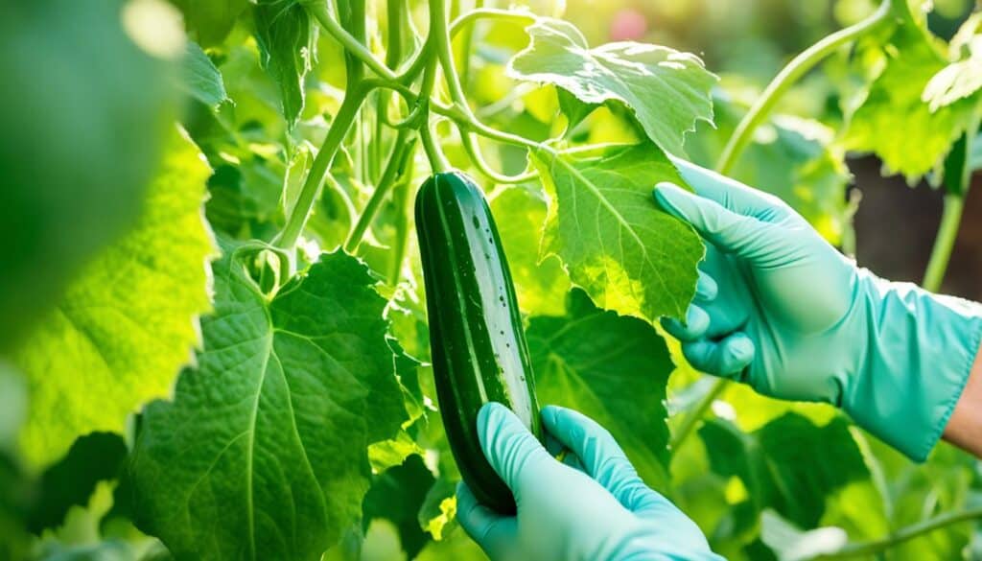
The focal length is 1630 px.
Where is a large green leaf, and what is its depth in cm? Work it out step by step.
Pixel: (123, 316)
Edge pixels: (37, 464), (208, 169)
Span in the image = √((208 − 37)² + (464 − 169)²) = 341 px
Physical span ≈ 14.6 cm
Depth = focal length × physical span ÷ span in the image = 1630 × 14.6 ÷ 341 = 69.8 cm
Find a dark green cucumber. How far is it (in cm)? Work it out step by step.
Pixel: (472, 325)
Edge pixels: (451, 175), (498, 511)
Span in the image = √((498 − 451)² + (511 − 175)²) = 339 px
Physical span ≈ 19.3 cm
Depth = focal length × physical span ÷ span in the image = 1630 × 19.3 ÷ 339 = 92.8 cm
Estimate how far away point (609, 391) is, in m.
1.057
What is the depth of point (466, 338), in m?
0.914
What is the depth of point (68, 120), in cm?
49.6
